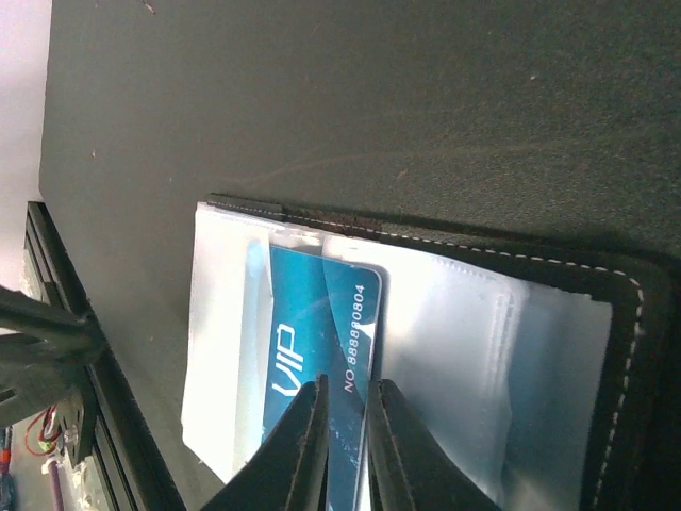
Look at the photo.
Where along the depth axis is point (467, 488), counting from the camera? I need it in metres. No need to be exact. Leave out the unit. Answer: 0.05
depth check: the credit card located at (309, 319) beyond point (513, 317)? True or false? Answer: True.
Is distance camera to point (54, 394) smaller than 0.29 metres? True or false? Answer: True.
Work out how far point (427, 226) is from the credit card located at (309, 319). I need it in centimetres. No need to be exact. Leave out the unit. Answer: 4
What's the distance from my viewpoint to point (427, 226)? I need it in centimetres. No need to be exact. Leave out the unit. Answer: 10
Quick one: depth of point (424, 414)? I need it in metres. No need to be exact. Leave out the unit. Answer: 0.09
